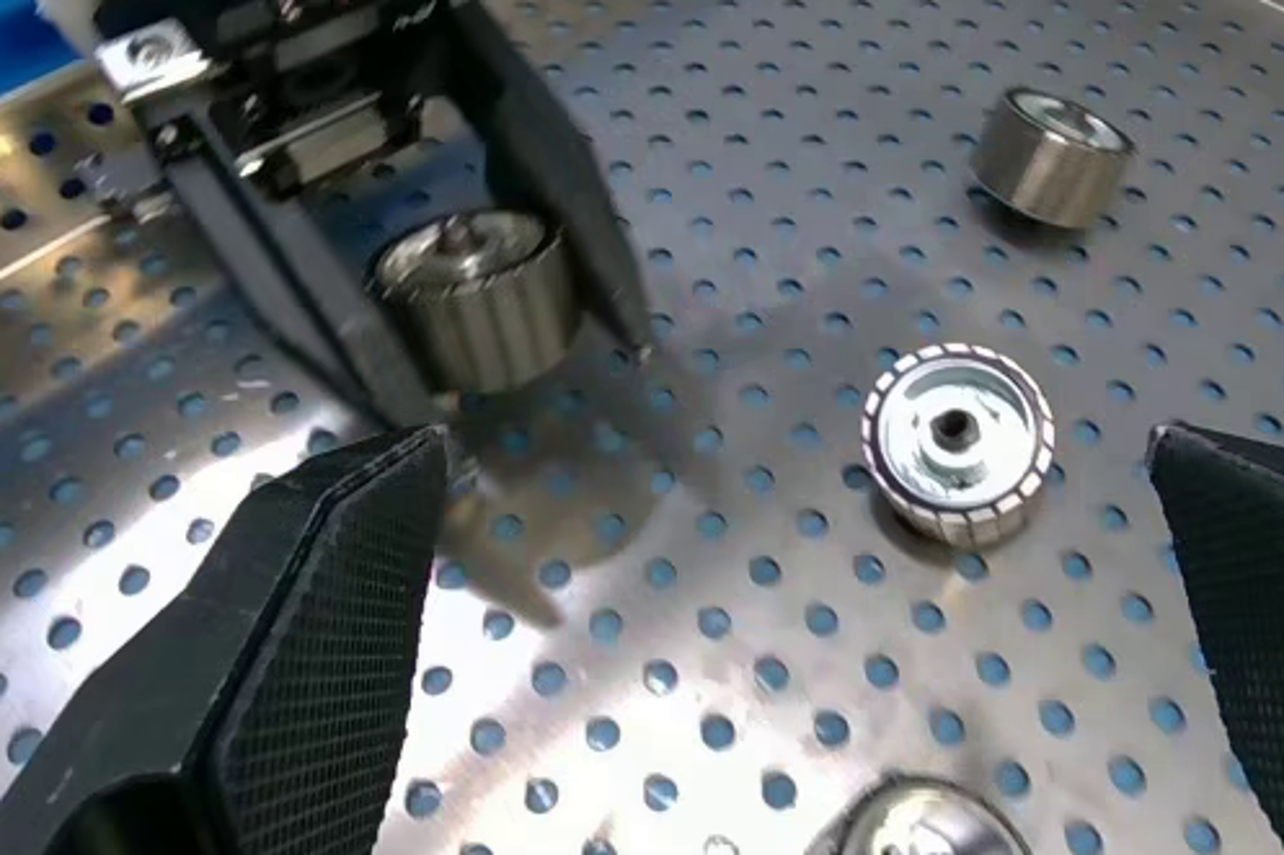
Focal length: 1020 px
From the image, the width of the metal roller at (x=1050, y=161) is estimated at four centimetres.
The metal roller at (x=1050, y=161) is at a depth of twenty-five centimetres.
